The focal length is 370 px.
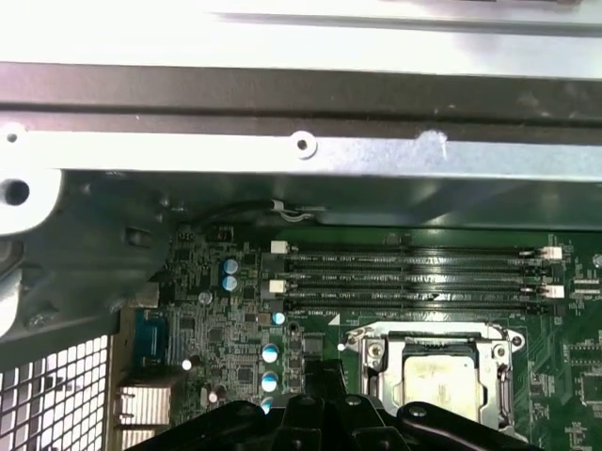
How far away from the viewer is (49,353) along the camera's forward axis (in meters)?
0.127

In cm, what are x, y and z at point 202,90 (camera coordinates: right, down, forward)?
(-1.7, -2.4, 6.5)

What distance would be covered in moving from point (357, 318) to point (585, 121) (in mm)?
161

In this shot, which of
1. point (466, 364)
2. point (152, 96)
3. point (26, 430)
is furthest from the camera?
point (466, 364)

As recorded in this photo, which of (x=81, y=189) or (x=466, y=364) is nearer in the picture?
(x=81, y=189)

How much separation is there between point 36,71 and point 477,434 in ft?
0.413

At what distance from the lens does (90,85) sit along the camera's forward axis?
0.064m

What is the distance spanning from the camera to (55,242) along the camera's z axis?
8.6 centimetres

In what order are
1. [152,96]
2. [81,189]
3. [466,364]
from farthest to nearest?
1. [466,364]
2. [81,189]
3. [152,96]

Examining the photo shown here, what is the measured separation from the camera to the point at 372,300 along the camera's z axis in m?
0.211

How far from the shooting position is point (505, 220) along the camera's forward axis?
0.197 meters

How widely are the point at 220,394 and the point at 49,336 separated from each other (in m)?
0.104

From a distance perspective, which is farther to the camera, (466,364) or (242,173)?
(466,364)

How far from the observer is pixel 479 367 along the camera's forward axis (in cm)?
20.3

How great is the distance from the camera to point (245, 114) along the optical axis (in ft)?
0.215

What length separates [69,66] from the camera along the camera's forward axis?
2.56 inches

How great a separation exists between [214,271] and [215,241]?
0.017 m

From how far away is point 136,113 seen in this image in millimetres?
65

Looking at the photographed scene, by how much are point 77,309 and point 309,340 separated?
0.120 m

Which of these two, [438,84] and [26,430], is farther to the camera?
[26,430]

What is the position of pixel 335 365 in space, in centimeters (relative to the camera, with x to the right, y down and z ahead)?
(1.3, 5.1, 14.0)

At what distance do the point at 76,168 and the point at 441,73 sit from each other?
67 millimetres

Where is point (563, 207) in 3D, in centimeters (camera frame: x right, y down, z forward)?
(11.4, -1.0, 15.9)
